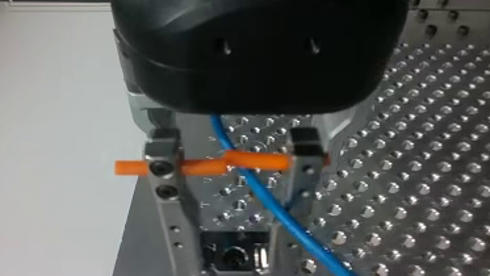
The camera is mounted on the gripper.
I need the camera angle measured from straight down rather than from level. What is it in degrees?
Roughly 45 degrees.
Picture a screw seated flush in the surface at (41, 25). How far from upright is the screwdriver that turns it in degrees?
Roughly 0 degrees.
